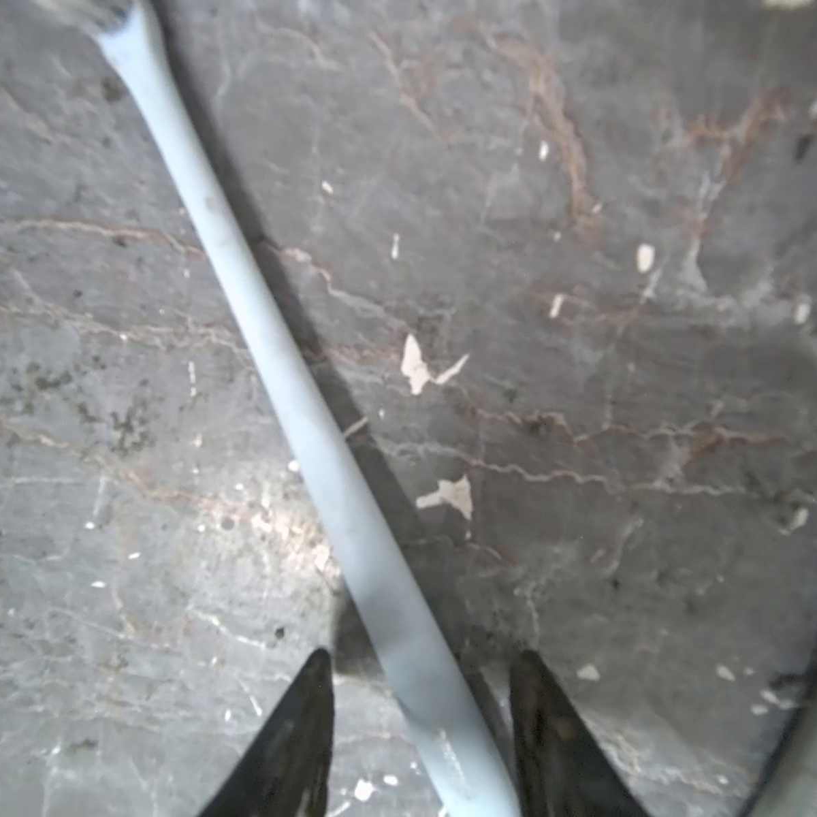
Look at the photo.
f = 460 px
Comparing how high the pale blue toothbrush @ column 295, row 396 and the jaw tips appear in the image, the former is higher.
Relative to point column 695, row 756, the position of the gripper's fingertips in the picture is higher.
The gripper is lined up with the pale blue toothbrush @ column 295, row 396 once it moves 2.5 centimetres to the left and 5.3 centimetres up.
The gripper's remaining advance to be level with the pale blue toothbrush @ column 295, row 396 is 1.2 centimetres.
